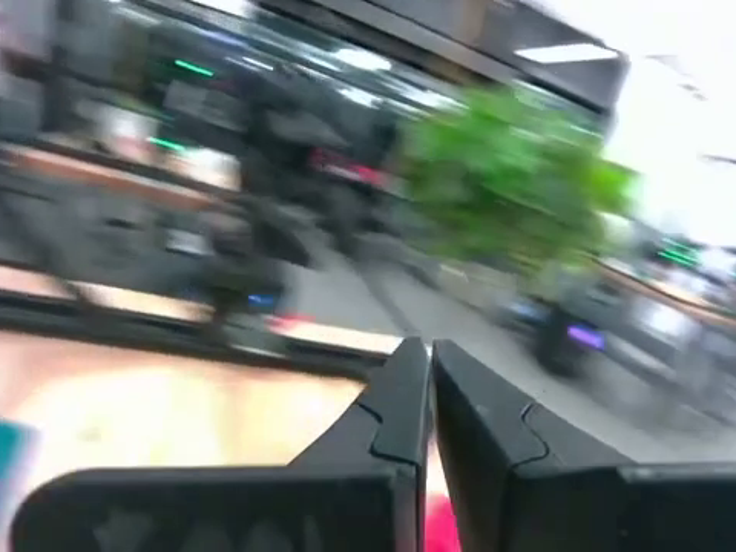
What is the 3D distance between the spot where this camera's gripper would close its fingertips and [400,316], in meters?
3.850

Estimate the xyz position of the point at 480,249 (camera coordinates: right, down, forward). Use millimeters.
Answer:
(104, -25, 455)

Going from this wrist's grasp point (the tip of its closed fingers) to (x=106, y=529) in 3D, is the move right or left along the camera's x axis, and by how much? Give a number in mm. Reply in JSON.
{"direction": "left", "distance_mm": 34}

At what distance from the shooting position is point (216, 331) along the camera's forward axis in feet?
2.314

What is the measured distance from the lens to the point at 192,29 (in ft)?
11.582

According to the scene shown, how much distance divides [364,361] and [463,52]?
4.113 meters

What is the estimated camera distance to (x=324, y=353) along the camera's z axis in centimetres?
77.1

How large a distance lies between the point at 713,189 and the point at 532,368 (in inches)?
87.84

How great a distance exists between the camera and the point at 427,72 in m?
4.302

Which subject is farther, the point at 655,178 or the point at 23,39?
the point at 655,178

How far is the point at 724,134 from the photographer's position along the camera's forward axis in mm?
3983

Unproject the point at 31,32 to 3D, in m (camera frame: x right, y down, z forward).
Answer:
(-2.027, -1.466, 3.090)

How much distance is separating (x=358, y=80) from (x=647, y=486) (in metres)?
4.514

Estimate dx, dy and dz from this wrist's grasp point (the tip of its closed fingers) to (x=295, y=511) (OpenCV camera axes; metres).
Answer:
(-0.021, -0.002, -0.074)

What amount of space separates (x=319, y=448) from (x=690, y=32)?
4.814 metres

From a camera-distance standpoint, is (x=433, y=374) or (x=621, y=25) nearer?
(x=433, y=374)

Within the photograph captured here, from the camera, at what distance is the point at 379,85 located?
13.997ft

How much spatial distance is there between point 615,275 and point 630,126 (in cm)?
139.3

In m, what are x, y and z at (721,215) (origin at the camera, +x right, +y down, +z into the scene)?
(2.975, -0.510, 4.030)

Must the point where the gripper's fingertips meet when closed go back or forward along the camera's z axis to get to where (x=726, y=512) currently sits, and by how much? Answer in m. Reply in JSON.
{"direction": "back", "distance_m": 0.075}

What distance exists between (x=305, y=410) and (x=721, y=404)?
414.5 centimetres

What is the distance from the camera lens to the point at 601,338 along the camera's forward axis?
3688 mm

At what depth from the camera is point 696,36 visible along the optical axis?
369.0cm

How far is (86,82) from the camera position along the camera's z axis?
3322mm

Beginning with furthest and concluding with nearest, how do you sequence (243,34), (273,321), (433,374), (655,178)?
(655,178), (243,34), (273,321), (433,374)

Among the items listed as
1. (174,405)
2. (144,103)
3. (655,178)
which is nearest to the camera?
(174,405)

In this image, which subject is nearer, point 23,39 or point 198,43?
point 23,39
